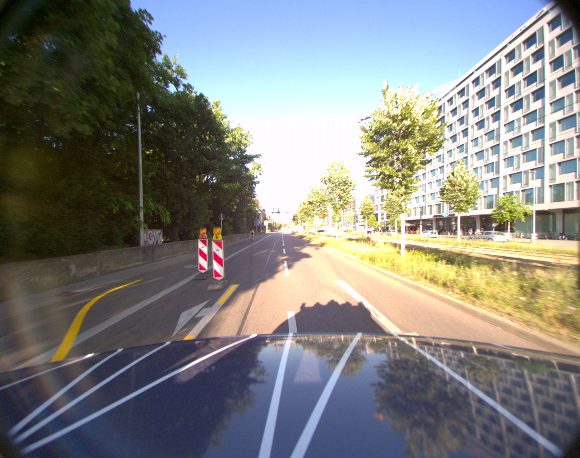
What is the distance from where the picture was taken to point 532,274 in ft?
20.1

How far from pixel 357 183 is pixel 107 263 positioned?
1637 cm

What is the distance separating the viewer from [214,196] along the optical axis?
21.2 meters

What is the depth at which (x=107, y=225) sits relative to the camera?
920 centimetres

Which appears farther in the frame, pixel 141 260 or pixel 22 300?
pixel 141 260

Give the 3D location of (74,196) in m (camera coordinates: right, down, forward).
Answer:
(-6.77, -1.09, 6.38)

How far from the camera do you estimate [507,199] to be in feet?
87.9

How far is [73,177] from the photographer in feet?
23.2

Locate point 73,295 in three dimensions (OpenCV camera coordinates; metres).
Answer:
(-5.60, 1.65, 5.24)

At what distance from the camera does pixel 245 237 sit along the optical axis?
31870 millimetres

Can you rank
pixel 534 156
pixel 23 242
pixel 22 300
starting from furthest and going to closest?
pixel 534 156, pixel 23 242, pixel 22 300

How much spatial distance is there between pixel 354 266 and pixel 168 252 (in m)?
9.19

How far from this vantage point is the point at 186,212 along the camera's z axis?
41.9 feet

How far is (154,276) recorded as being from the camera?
307 inches

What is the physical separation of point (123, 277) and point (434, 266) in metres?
10.7

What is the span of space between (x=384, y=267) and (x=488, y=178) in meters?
44.2

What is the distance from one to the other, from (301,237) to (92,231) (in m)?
27.4

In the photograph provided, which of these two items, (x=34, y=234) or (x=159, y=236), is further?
(x=159, y=236)

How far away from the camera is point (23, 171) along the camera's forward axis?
659 centimetres

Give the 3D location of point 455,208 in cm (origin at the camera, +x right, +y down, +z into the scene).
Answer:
(1442, -194, 1782)

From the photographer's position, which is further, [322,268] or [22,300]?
[322,268]

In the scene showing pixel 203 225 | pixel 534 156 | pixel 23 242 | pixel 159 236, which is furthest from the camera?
pixel 534 156

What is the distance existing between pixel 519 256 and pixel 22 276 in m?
18.2
